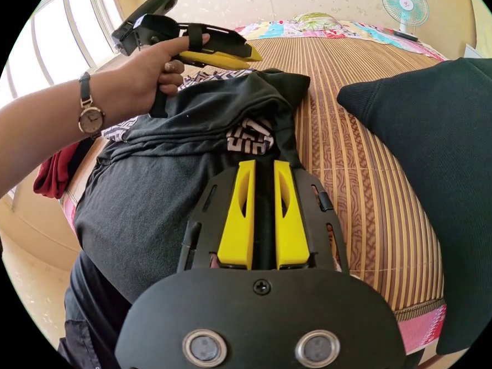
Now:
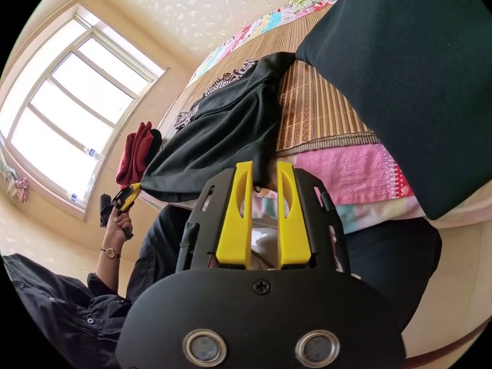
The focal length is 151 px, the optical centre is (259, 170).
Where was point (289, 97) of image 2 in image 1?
[329, 182]
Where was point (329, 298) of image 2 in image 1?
on the gripper
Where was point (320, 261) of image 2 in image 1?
on the gripper
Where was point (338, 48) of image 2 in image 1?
[481, 187]
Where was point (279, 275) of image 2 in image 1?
on the gripper
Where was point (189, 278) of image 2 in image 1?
on the gripper
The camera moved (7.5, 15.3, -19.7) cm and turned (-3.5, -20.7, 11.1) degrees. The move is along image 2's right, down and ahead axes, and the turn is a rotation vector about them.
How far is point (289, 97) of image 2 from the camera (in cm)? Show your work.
Same point in image 1: (329, 182)
Lens distortion: too large to triangulate
Depth by eye ≈ 33.1 cm
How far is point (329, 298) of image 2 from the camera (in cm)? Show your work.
Same point in image 1: it moves with the camera, so can't triangulate
Depth by eye ≈ 3.9 cm
